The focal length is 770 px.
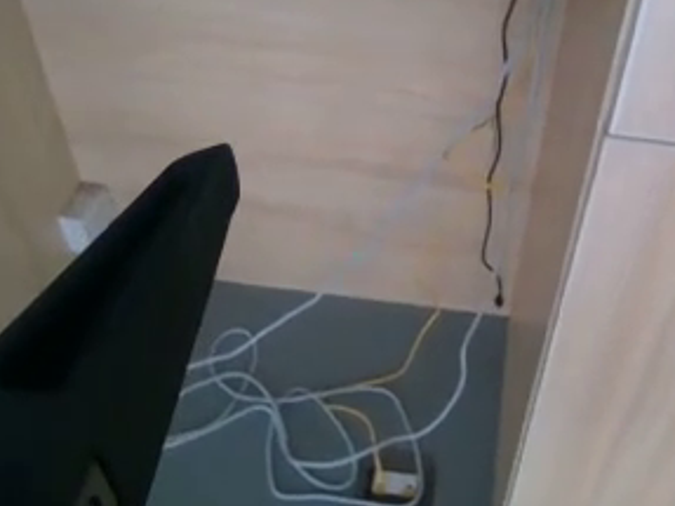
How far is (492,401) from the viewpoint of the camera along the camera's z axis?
126.7cm

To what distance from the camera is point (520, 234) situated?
1.194m

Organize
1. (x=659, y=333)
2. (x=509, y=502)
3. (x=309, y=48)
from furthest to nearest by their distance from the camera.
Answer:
1. (x=309, y=48)
2. (x=509, y=502)
3. (x=659, y=333)

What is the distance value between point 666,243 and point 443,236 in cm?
71.7

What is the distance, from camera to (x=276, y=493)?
123.0cm

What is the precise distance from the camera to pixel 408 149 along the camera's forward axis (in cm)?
116.2

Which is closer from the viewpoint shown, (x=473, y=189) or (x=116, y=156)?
(x=473, y=189)

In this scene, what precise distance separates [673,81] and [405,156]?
718 millimetres

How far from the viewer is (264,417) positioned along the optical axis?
4.270 ft

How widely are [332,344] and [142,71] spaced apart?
537mm

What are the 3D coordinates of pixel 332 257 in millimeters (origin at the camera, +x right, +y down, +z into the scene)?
(-4, 6, 1380)

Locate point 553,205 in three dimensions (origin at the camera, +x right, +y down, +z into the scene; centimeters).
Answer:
(20.8, -4.5, 72.8)

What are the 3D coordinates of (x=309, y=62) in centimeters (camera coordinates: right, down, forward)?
(-3.7, -26.6, 108.9)

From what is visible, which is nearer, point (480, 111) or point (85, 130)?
point (480, 111)

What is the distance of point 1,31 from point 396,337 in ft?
2.449

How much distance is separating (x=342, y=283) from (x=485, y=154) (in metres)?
0.415

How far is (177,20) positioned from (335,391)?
0.625 meters

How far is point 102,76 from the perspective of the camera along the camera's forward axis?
3.933 ft

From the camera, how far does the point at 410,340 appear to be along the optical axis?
1.355m

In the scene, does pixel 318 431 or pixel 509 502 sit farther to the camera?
pixel 318 431

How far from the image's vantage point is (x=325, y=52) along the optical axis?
42.22 inches

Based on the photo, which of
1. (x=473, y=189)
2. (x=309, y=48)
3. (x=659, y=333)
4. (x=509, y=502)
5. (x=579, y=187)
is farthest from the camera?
(x=473, y=189)

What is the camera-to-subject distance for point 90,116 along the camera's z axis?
1.265 meters
